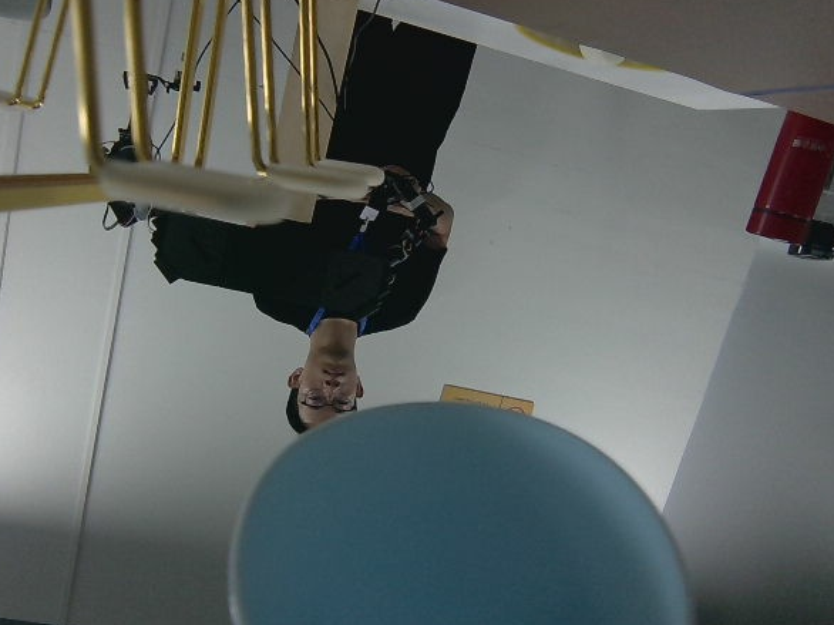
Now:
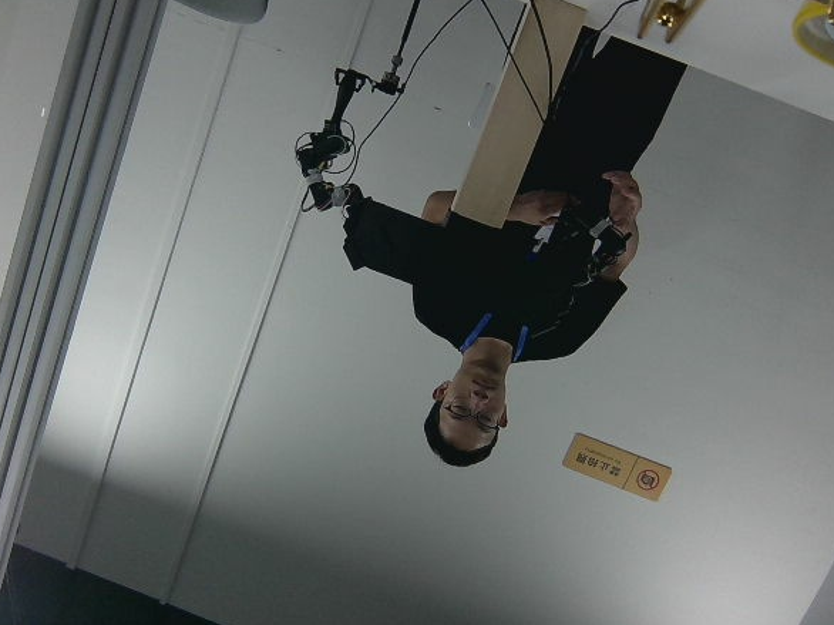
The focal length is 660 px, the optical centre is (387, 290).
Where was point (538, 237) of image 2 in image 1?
[363, 216]
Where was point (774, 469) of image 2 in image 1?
[621, 385]
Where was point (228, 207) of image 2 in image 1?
[55, 215]
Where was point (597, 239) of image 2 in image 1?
[413, 215]
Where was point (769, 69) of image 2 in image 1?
[529, 44]
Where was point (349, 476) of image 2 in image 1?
[232, 466]
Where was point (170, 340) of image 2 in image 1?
[17, 364]
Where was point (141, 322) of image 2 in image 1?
out of view
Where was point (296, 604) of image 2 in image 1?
[201, 599]
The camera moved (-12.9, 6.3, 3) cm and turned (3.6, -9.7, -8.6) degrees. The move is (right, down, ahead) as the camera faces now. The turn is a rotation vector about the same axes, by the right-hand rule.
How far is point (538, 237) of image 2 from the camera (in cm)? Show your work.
Same point in image 1: (363, 216)
Lens distortion: small
Without the rotation = (363, 216) rotated by (-3.6, 9.7, 8.6) degrees = (483, 263)
Shift in x = 483 - 538 = -55 px
Pixels from centre = 483 - 387 = 96 px
Depth = (focal length * move right - pixels from centre * move ahead) / shift = (660 * (-12.9) - 96 * 3) / (-55) = (-8514 - 288) / (-55) = -8802 / (-55) = 160.0 cm
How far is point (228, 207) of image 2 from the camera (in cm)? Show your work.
Same point in image 1: (55, 215)
Lens distortion: small
Without the rotation = (55, 215) rotated by (-3.6, 9.7, 8.6) degrees = (197, 223)
Shift in x = 197 - 228 = -31 px
Pixels from centre = 197 - 387 = -190 px
Depth = (focal length * move right - pixels from centre * move ahead) / shift = (660 * (-12.9) - (-190) * 3) / (-31) = (-8514 - (-570)) / (-31) = -7944 / (-31) = 256.3 cm
